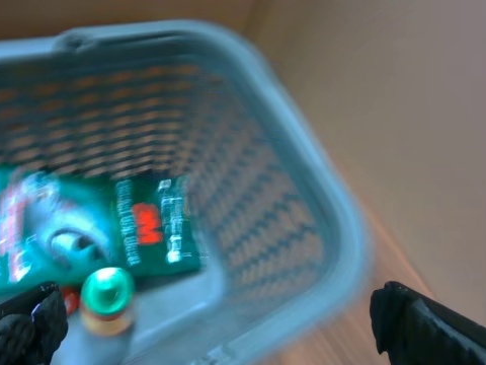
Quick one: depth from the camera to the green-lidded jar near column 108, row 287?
Looks like 12.9 in.
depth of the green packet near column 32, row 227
It's roughly 13.4 in from the lens.
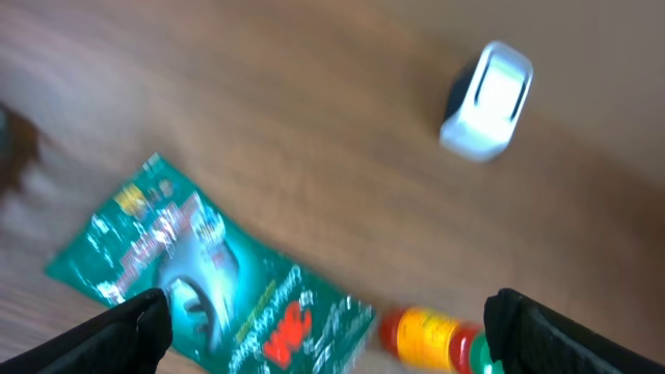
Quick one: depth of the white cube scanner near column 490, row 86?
Looks like 17.8 in.
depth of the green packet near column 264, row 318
It's roughly 13.3 in from the lens.
